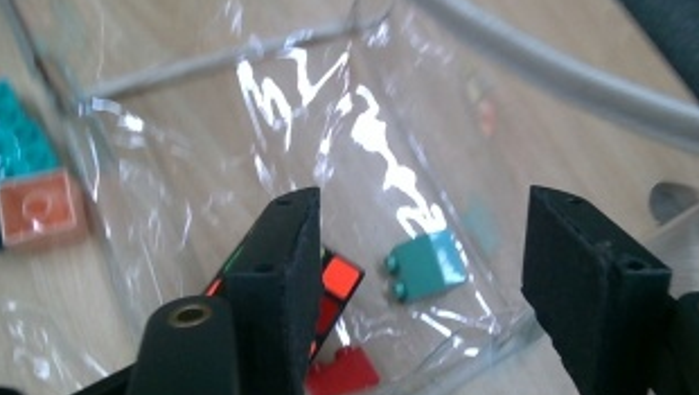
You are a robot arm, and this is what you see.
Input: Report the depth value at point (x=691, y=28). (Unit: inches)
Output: 52
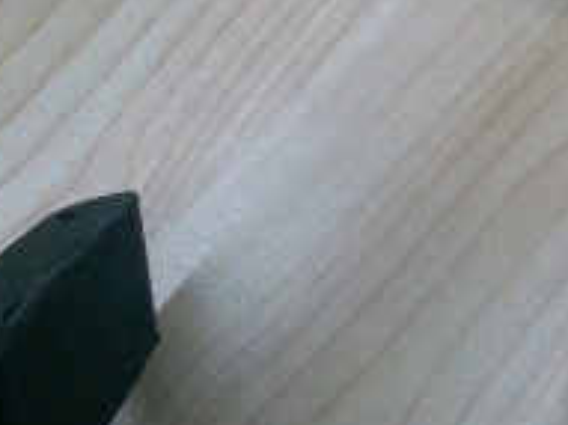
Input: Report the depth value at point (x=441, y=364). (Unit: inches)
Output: 4
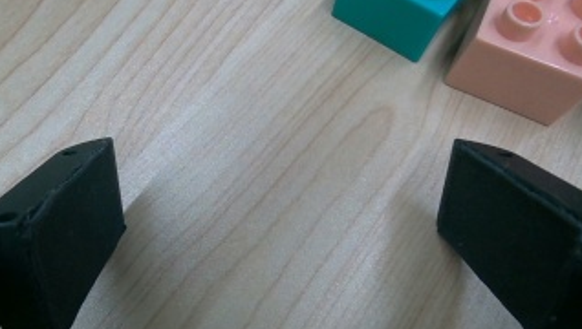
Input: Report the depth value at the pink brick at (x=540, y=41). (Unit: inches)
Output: 4
